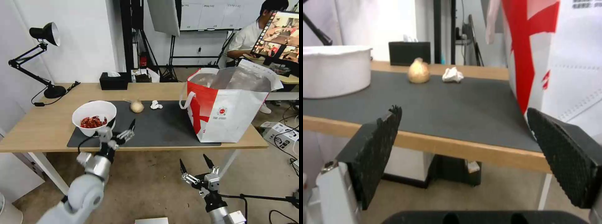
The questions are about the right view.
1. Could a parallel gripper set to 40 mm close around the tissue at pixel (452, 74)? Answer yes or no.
No
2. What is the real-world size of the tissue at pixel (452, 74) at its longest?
About 73 mm
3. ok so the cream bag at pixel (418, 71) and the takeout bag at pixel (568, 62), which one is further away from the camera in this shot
The cream bag
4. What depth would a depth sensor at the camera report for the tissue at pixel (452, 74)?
About 544 mm
